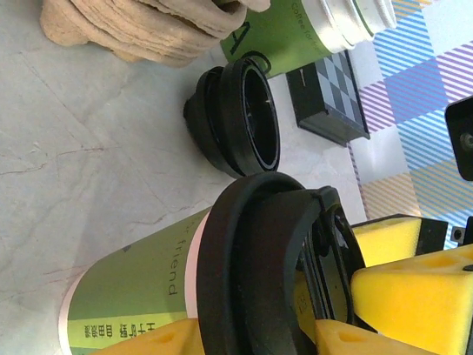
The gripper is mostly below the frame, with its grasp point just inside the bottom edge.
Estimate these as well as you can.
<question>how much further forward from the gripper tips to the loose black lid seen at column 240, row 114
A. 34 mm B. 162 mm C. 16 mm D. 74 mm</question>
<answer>B. 162 mm</answer>
